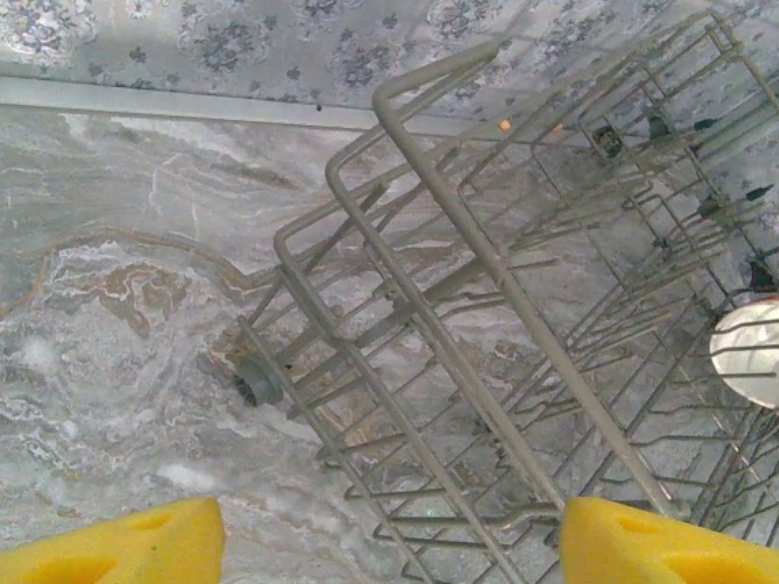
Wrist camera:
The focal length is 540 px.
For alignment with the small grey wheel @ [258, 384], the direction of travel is left.
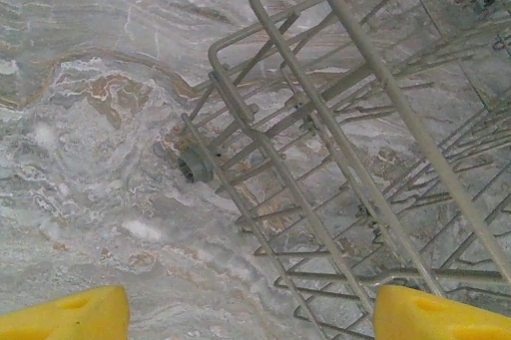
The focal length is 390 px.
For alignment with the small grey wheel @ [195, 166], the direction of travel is left.
